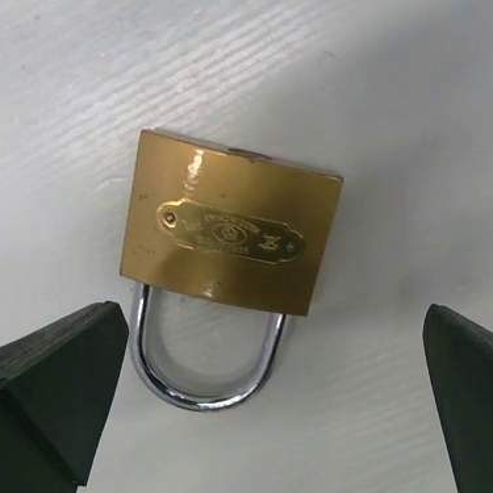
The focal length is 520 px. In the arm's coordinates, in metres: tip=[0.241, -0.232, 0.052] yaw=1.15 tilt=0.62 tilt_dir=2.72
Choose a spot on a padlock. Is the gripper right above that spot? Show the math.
Padlock: pixel (228, 224)
Going straight down, the gripper lands at: (275, 283)
Gap right in the picture ~ -0.015 m
Gap up in the picture ~ 0.022 m
Picture right, in the arm's axes = (cos(yaw), sin(yaw)) = (cos(1.15), sin(1.15)) = (0.408, 0.913)
Picture up, in the arm's axes = (-sin(yaw), cos(yaw)) = (-0.913, 0.408)
Move = gap right * picture right + gap up * picture up = -0.015 * (0.408, 0.913) + 0.022 * (-0.913, 0.408) = (-0.026, -0.005) m
Target = tip + move = (0.241, -0.232) + (-0.026, -0.005) = (0.215, -0.237) m
Distance to move = sqrt((-0.026)**2 + (-0.005)**2) = 0.026 m
Lined up (within 0.02 m)? 0.026 >= 0.02, so no
